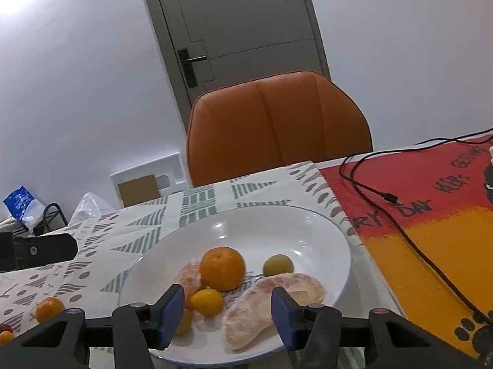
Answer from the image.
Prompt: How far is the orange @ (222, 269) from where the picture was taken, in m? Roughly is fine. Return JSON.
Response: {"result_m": 0.26}

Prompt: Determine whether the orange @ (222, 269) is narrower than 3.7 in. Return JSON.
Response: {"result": true}

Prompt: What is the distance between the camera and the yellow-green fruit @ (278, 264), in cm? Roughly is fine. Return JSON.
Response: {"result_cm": 25}

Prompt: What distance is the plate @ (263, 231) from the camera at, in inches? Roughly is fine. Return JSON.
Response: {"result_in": 12}

